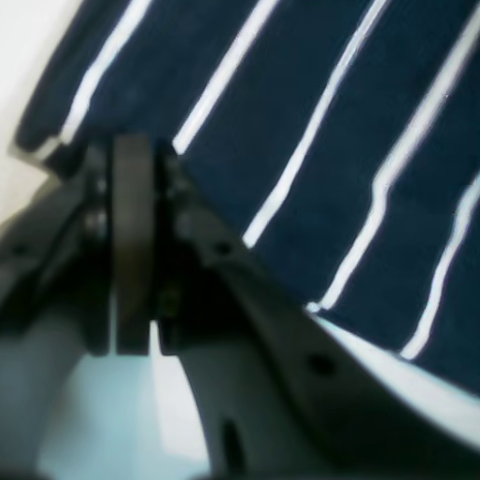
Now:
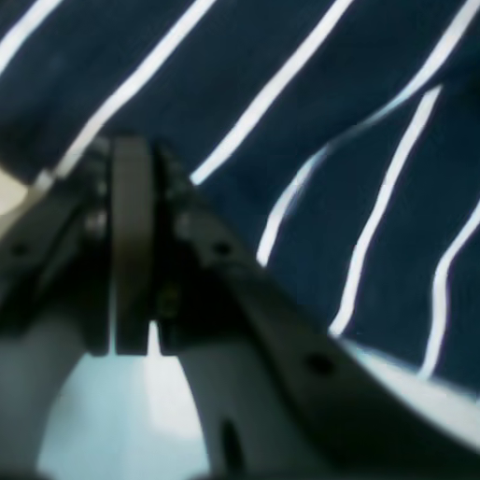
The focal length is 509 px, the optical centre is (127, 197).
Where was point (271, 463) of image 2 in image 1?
on the gripper
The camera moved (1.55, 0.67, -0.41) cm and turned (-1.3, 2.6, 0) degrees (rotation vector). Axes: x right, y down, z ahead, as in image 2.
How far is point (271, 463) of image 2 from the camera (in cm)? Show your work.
Same point in image 1: it moves with the camera, so can't triangulate
Depth ≈ 6.4 cm
